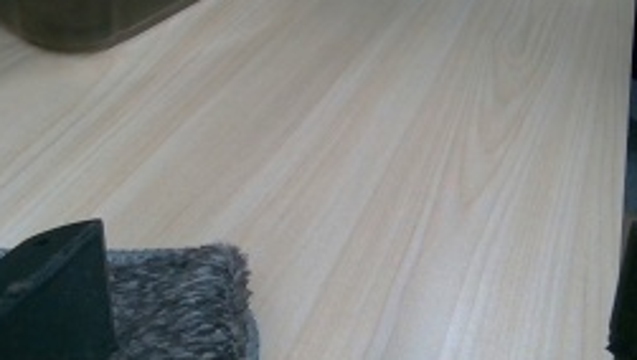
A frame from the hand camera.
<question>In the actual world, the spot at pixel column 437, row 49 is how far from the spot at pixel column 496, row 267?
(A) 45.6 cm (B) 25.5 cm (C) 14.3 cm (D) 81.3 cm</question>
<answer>C</answer>
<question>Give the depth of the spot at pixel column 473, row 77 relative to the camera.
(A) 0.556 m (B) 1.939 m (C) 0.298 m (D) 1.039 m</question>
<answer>C</answer>
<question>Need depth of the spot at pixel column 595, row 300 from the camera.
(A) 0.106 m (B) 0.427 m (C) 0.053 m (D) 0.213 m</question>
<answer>D</answer>
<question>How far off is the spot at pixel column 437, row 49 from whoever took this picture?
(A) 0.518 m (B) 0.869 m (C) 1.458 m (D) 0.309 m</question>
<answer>D</answer>
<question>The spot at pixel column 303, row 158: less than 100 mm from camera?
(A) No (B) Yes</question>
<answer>A</answer>
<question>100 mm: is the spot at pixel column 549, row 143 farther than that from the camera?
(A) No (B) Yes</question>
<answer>B</answer>
